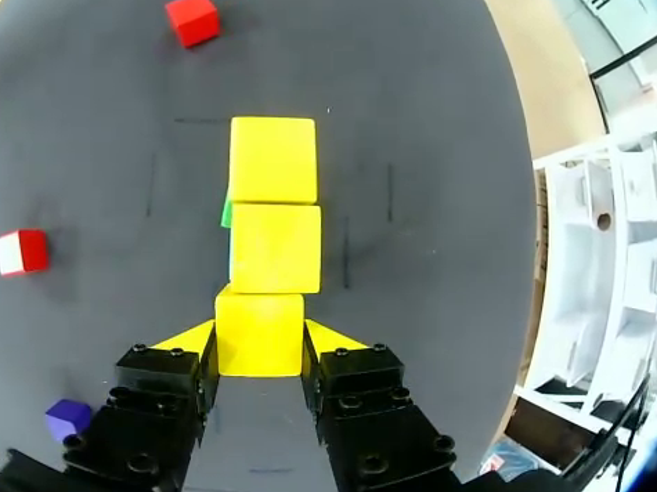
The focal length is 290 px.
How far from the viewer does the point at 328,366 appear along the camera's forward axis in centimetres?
7.9

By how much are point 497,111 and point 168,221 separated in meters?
0.31

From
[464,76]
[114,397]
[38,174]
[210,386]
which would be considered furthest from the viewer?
[464,76]

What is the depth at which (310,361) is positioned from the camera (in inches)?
3.52

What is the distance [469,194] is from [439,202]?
0.04 m

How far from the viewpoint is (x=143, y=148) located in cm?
15.9

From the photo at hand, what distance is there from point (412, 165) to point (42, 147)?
0.957 ft

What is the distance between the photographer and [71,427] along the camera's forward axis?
117 mm

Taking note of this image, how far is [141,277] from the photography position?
16.1 cm

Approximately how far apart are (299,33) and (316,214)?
17.8cm

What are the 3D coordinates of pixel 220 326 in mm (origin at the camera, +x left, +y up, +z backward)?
(35, -28, -92)

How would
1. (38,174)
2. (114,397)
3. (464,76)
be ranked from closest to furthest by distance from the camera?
(114,397) < (38,174) < (464,76)

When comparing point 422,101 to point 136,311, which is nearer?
point 136,311

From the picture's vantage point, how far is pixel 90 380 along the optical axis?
0.489 ft

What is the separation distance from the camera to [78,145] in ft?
0.47

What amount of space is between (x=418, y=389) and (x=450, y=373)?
0.107 feet

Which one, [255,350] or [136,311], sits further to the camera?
[136,311]

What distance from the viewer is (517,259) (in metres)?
0.24

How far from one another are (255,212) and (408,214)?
14.0cm

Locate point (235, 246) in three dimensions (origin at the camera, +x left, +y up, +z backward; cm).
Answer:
(3.0, 0.0, -9.3)

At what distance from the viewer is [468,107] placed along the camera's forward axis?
0.22m

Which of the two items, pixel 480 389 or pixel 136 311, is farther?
pixel 480 389

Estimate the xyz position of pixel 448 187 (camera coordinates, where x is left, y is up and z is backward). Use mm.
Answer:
(-97, 44, -216)
